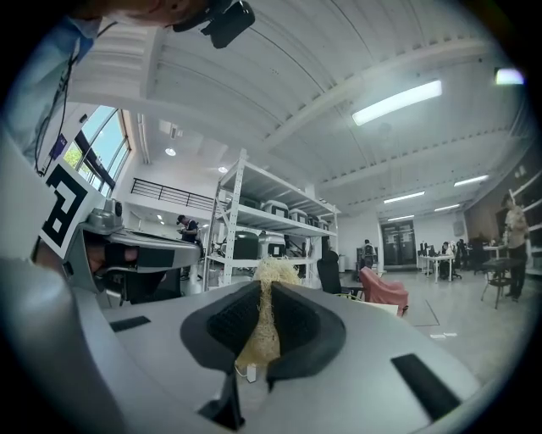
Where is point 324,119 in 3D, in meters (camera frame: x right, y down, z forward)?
(0.821, -1.431, 1.479)

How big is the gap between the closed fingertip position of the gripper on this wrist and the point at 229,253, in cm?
81.9

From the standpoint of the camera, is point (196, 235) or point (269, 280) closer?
point (269, 280)

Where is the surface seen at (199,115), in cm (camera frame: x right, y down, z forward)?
(-96.2, -146.5, 138.6)

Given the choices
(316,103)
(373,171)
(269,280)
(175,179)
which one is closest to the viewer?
(269,280)

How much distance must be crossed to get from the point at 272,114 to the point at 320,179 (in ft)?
6.637

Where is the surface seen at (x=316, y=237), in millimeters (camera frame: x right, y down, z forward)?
(966, 364, 2438)

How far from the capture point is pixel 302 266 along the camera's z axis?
15.928 feet

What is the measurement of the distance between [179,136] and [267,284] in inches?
223.22

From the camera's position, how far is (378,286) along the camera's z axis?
119.7cm

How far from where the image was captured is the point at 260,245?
1.303 metres

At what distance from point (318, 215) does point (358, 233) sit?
11.713 ft

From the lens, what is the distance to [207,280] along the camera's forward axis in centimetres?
122.4

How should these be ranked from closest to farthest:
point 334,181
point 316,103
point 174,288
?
point 174,288, point 316,103, point 334,181

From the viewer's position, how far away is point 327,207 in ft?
6.616

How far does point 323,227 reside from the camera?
205.3cm

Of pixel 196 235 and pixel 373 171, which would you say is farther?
pixel 196 235

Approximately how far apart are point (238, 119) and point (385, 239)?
713.5 centimetres

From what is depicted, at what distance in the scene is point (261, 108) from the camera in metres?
1.399

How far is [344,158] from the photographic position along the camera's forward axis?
2.170 m

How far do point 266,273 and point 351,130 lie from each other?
7.898 ft

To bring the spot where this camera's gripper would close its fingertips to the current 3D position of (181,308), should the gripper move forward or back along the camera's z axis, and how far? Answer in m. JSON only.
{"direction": "back", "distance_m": 0.051}

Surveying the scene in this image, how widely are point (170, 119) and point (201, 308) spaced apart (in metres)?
2.347

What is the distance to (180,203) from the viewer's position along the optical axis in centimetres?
577.2

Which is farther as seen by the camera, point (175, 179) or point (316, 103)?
point (175, 179)

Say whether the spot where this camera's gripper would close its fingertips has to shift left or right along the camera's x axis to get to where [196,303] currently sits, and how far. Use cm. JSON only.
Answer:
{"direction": "left", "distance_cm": 3.5}

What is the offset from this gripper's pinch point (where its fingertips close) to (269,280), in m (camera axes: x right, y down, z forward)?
(0.009, 0.004, 0.007)
